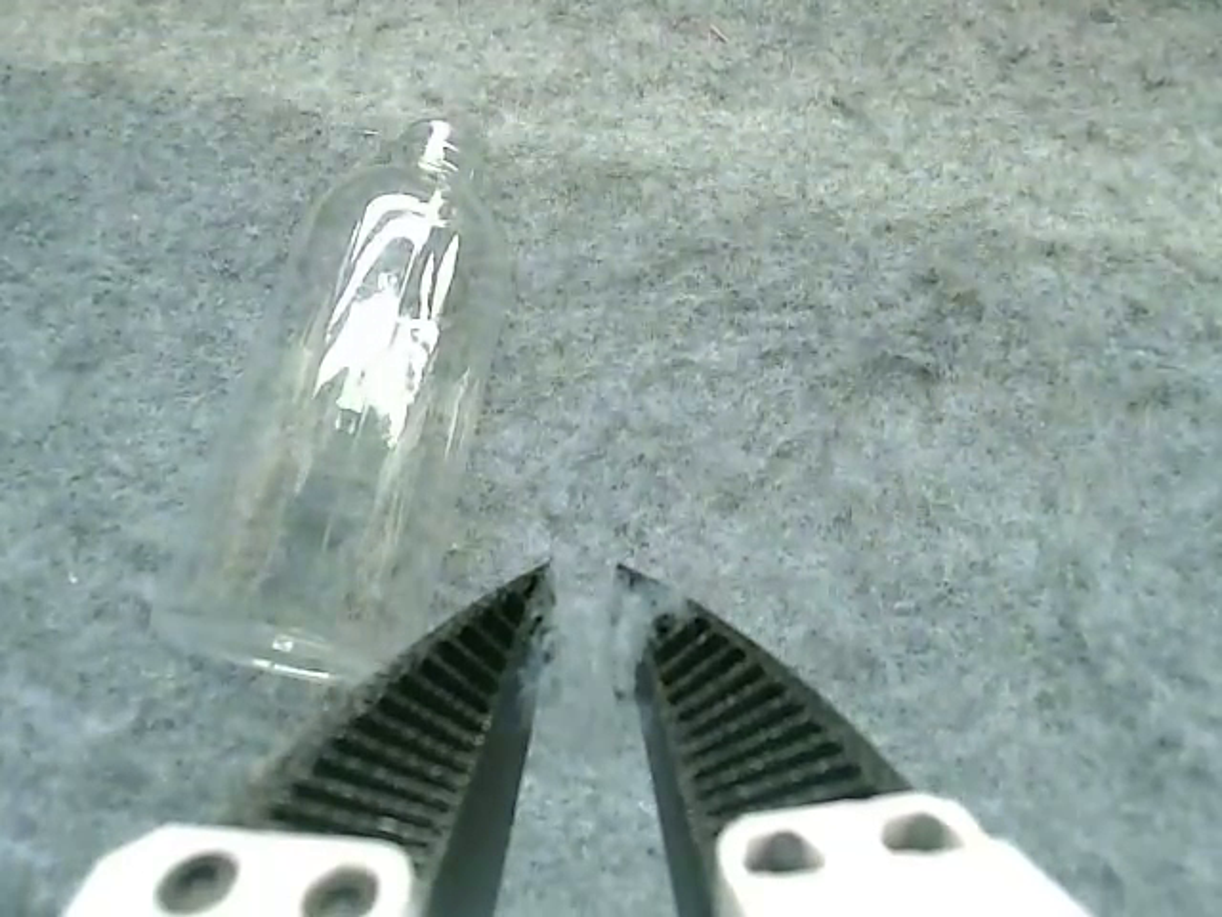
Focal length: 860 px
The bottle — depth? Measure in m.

0.166

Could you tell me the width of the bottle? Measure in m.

0.050

